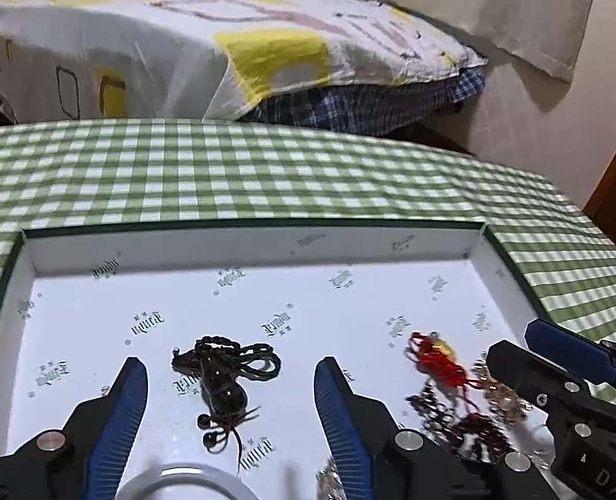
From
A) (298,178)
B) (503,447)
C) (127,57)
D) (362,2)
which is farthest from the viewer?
(362,2)

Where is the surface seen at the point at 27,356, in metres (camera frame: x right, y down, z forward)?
(-0.142, 0.055, 0.153)

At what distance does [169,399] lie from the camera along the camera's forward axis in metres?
0.16

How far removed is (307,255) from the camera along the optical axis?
25.0 centimetres

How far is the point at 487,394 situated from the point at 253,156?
11.72 inches

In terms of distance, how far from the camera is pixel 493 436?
0.593ft

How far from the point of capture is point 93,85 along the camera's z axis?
0.54 meters

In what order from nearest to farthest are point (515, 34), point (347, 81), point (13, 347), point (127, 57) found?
point (13, 347) → point (127, 57) → point (347, 81) → point (515, 34)

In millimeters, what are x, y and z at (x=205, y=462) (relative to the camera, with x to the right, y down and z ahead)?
(-42, 94, 147)

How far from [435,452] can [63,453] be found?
82 mm

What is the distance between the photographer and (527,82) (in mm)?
1332

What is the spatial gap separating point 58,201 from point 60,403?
187mm

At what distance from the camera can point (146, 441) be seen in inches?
5.74

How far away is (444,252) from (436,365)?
0.360 feet

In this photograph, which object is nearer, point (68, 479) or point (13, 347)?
point (68, 479)

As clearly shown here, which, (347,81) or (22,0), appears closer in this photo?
(347,81)

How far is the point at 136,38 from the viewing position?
45.1 cm

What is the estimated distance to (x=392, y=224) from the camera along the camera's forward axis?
26.0 centimetres

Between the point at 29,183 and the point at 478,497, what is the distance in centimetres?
37.4

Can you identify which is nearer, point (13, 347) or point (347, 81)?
point (13, 347)

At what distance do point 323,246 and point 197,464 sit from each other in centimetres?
15.4

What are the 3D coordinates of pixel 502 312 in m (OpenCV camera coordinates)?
(0.151, 0.044, 0.265)

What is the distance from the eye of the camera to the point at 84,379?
0.16 m
